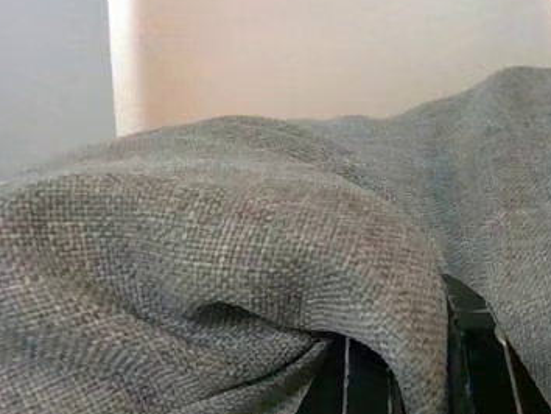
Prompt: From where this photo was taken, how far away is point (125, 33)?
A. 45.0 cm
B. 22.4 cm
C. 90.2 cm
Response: A

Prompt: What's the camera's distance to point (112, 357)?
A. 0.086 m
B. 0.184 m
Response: A

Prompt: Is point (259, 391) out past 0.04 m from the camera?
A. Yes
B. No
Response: A

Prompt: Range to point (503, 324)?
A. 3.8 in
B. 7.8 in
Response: A

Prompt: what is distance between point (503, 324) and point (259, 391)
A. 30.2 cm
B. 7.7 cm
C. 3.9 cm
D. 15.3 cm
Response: C

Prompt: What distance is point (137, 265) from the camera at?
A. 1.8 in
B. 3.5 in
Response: B

